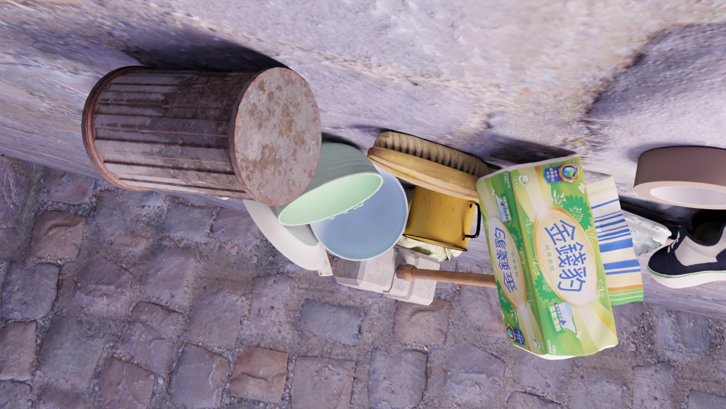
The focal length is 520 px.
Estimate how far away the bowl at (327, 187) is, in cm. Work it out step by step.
Opposite edges: (345, 144), (285, 226)
Real size ~ 13.6 cm
Apparent size = sqrt((345 - 285)**2 + (226 - 144)**2) = 102 px
Distance from the camera = focal length * real size / apparent size = 520 * 13.6 / 102 = 69.3 cm
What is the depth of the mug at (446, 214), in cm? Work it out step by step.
Opposite edges: (409, 211), (479, 229)
Real size ~ 10.9 cm
Apparent size = sqrt((479 - 409)**2 + (229 - 211)**2) = 72 px
Distance from the camera = focal length * real size / apparent size = 520 * 10.9 / 72 = 78.7 cm
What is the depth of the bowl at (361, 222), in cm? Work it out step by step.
Opposite edges: (327, 250), (402, 185)
Real size ~ 15.4 cm
Apparent size = sqrt((402 - 327)**2 + (250 - 185)**2) = 99 px
Distance from the camera = focal length * real size / apparent size = 520 * 15.4 / 99 = 80.9 cm
